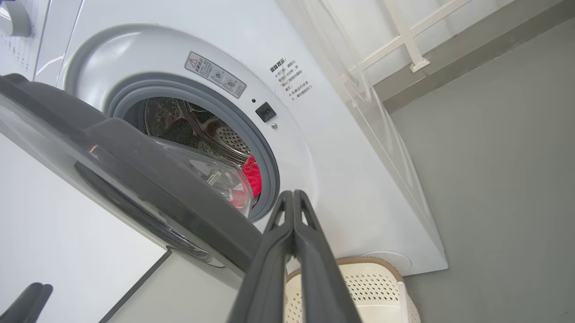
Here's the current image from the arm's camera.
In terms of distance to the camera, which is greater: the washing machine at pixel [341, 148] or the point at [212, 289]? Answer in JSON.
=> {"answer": "point at [212, 289]"}
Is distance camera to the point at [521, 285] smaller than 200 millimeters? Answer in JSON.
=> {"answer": false}
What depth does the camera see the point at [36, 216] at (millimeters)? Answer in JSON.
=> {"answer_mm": 1354}
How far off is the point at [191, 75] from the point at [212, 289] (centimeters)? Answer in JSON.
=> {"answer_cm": 94.7}
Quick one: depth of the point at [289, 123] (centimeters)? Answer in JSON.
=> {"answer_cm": 30.5}
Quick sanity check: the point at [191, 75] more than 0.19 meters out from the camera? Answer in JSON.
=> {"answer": true}
